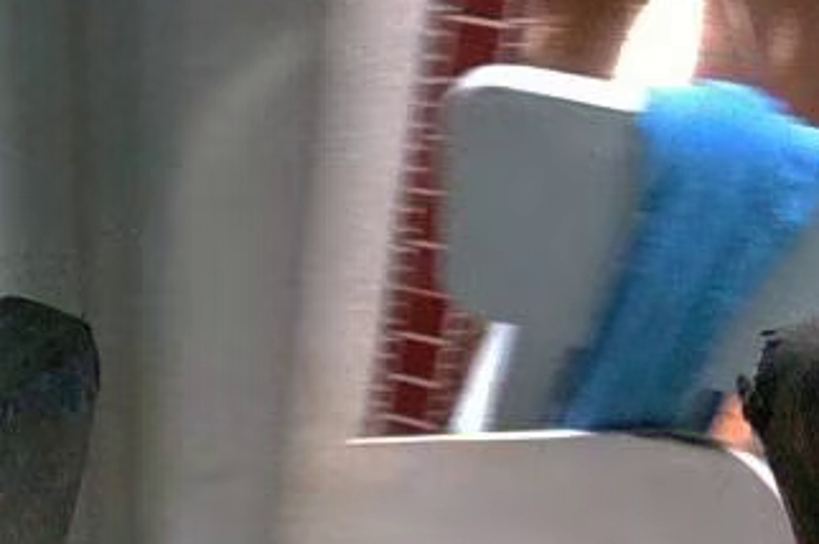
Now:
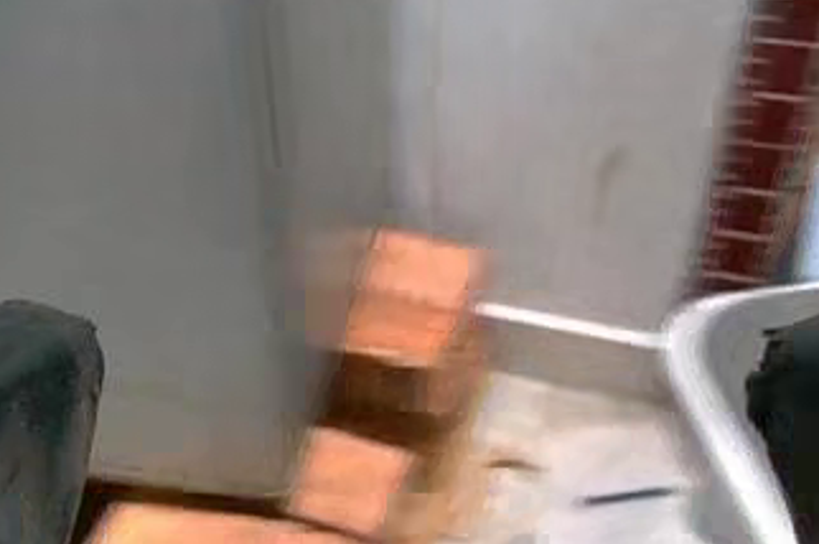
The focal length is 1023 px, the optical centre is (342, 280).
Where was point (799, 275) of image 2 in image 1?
[455, 426]
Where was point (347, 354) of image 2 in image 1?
hidden
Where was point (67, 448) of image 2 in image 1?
on the gripper
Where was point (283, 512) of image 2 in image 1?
out of view
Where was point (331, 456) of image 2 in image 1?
out of view
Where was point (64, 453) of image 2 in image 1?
on the gripper
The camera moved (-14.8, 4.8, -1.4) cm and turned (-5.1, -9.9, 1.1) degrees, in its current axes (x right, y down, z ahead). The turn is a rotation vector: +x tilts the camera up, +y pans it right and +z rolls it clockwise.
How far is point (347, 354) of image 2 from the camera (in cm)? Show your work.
Match in image 1: hidden, so can't triangulate
Depth by eye ~ 90.6 cm
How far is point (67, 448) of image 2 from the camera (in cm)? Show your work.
Match in image 1: it moves with the camera, so can't triangulate
Depth by eye ~ 9.1 cm
